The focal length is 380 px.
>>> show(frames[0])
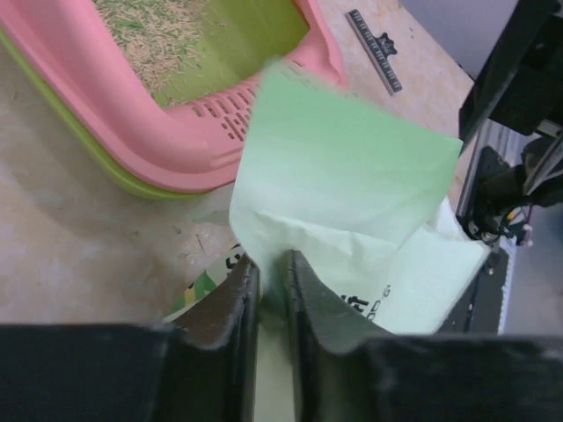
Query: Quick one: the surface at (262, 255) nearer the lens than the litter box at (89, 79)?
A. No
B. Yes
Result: B
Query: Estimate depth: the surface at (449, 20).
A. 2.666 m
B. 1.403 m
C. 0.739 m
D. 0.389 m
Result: C
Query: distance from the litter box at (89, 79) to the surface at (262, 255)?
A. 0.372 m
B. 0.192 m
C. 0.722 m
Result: B
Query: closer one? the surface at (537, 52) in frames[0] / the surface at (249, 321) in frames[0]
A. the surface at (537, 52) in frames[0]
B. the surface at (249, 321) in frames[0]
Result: B
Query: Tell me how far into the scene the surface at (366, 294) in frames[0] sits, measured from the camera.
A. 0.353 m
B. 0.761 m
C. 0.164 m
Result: C
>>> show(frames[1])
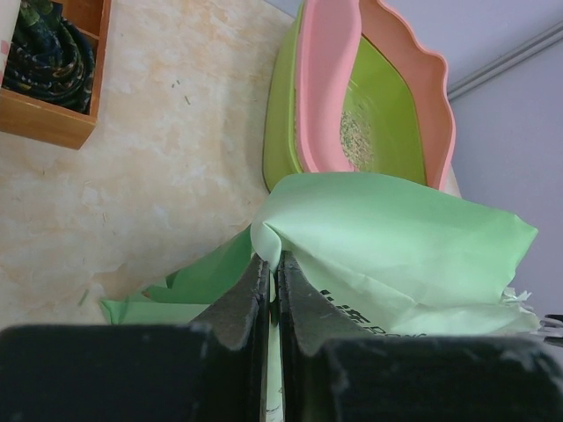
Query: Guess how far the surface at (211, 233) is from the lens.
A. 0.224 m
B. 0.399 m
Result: B
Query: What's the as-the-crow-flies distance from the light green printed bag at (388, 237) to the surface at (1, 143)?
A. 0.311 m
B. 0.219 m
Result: A
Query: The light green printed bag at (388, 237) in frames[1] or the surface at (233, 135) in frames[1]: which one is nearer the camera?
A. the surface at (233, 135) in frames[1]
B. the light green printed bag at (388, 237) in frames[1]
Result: B
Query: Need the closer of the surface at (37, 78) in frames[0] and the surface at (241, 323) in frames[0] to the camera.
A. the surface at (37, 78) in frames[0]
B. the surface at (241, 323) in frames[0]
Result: B
